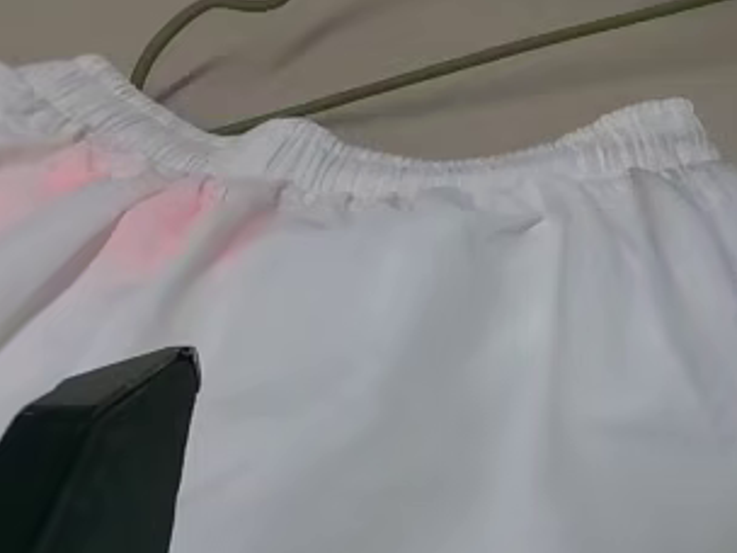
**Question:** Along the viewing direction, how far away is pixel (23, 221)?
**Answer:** From the lens, pixel (23, 221) is about 27.9 cm away.

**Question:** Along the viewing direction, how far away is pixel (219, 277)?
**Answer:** From the lens, pixel (219, 277) is about 24.5 cm away.

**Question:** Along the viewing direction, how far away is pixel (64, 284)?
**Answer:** From the lens, pixel (64, 284) is about 25.4 cm away.

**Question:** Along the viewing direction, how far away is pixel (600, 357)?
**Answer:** From the lens, pixel (600, 357) is about 21.7 cm away.

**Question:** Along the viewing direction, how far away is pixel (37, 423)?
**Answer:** From the lens, pixel (37, 423) is about 7.9 cm away.

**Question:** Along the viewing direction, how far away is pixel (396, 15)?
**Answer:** From the lens, pixel (396, 15) is about 35.3 cm away.

